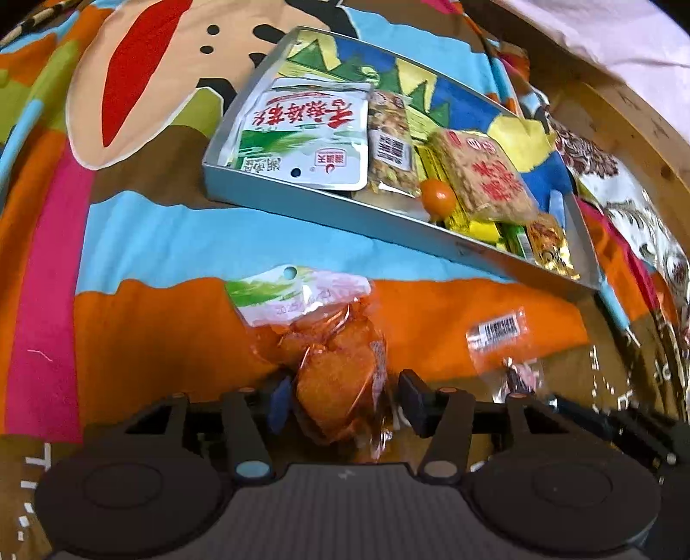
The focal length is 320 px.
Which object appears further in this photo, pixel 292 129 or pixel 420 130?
pixel 420 130

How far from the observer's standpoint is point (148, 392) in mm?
112

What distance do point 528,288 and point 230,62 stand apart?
33.9 centimetres

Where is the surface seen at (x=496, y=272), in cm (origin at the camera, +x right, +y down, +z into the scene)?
(11.8, -2.2, 23.3)

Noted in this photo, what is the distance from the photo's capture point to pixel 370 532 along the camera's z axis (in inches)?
1.70

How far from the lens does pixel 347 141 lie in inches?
8.05

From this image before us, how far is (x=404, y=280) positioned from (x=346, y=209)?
2.36 inches

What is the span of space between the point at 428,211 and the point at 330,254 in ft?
0.26

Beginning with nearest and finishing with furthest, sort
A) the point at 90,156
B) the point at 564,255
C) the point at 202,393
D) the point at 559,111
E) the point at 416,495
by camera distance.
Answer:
the point at 416,495, the point at 202,393, the point at 90,156, the point at 564,255, the point at 559,111

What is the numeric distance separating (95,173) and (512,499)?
25.3 centimetres

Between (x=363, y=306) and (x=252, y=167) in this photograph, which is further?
(x=252, y=167)

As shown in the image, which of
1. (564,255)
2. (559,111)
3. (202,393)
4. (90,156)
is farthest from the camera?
(559,111)

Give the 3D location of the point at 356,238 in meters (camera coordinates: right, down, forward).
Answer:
(0.006, -0.041, 0.210)

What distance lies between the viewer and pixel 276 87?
0.24m

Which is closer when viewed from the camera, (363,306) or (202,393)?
(202,393)

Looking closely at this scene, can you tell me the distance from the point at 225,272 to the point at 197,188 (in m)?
0.07

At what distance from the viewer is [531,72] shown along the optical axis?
0.53 metres

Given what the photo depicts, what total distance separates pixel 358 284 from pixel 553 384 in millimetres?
158

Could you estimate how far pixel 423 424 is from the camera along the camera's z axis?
102mm

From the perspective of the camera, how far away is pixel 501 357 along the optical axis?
193mm

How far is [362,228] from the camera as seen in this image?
204 mm

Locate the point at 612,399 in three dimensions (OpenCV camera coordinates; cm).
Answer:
(23.7, 9.0, 20.3)

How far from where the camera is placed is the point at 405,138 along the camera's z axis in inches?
8.85
